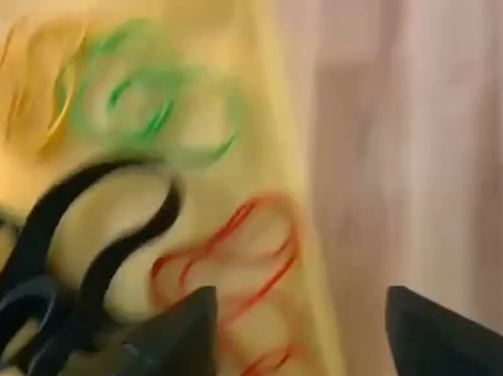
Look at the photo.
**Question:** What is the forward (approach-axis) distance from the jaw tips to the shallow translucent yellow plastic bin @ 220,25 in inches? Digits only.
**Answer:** 5.7

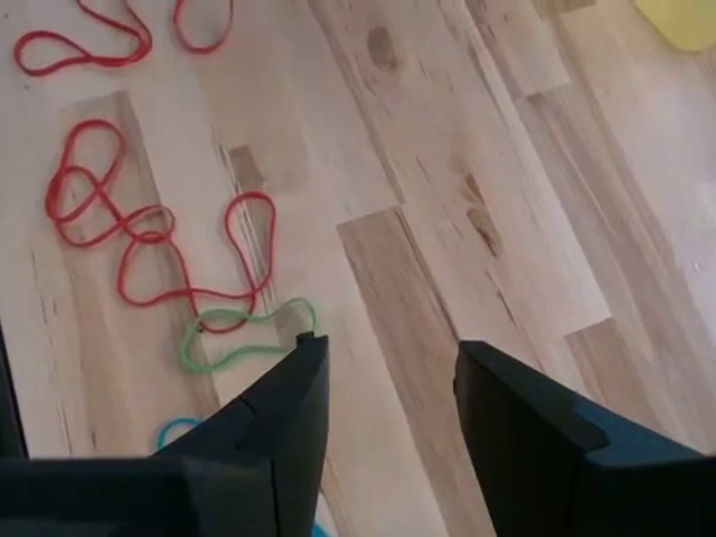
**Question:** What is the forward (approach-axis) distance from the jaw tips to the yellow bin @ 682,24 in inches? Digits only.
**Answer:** 9.6

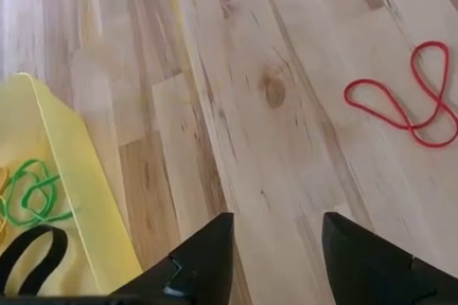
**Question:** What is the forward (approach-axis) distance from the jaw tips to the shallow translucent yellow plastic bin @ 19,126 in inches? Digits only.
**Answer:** 8.8

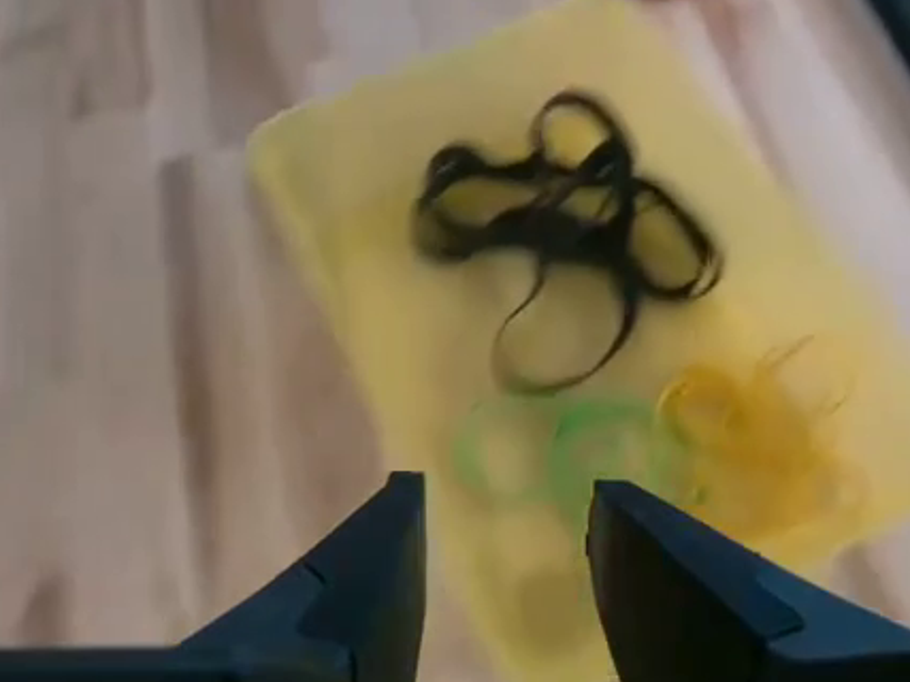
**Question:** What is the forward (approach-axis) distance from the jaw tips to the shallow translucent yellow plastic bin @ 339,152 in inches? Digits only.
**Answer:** 9.0

